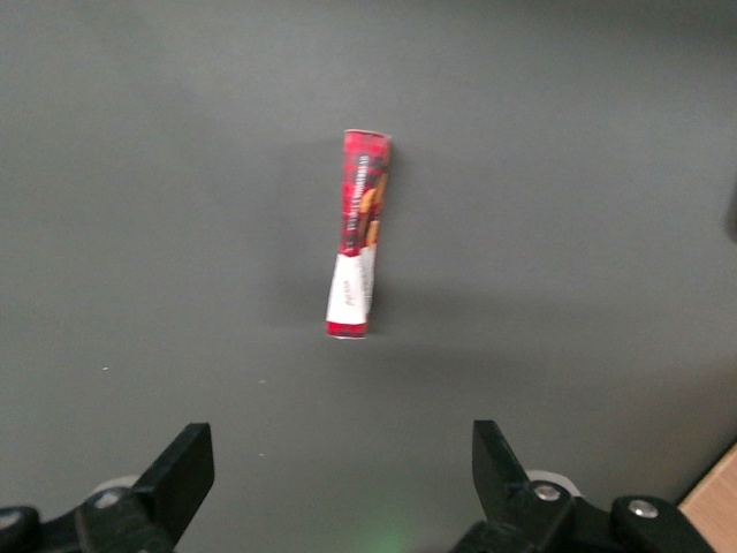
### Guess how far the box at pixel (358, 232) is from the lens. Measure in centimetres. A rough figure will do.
44 cm

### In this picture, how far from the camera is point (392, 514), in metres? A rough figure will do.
0.65 m

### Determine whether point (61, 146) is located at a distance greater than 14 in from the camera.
Yes

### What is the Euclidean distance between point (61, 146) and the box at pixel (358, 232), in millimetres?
383 mm

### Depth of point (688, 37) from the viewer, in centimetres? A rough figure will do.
49 cm

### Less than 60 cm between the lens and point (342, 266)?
Yes

